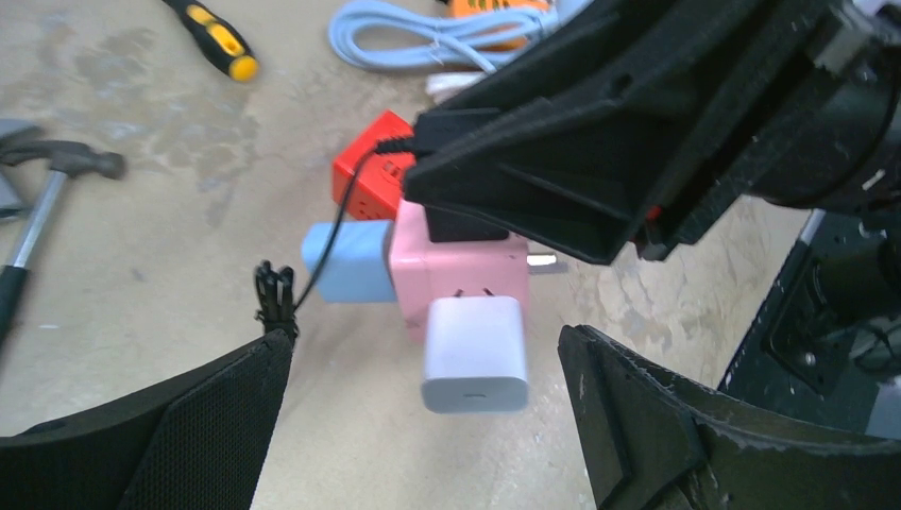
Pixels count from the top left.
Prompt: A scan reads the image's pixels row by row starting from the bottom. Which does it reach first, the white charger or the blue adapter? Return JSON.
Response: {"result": "the white charger"}

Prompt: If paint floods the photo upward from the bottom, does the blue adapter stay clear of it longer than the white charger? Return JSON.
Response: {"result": "yes"}

